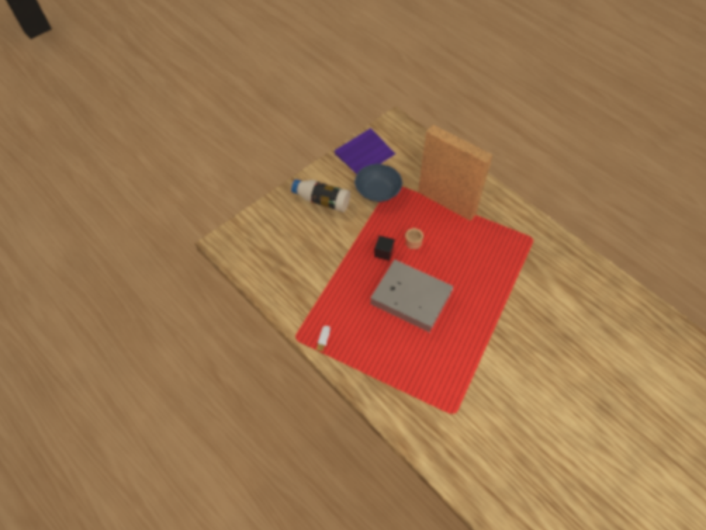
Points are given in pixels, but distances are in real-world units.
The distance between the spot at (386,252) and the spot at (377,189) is 18 centimetres.
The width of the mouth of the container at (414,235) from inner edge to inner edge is 3 centimetres.
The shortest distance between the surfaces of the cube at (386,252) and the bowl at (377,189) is 9 centimetres.
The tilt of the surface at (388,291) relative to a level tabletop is 3 deg.
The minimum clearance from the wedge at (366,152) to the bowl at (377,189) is 2 centimetres.
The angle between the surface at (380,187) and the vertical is 88 deg.
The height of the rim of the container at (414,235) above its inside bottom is 2 centimetres.
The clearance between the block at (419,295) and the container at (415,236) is 5 centimetres.
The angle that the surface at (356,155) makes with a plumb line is 81 deg.
